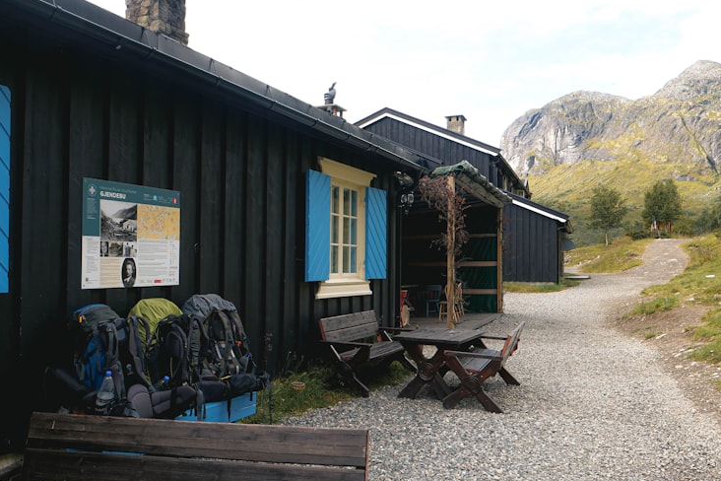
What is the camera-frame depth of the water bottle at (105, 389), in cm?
307.4
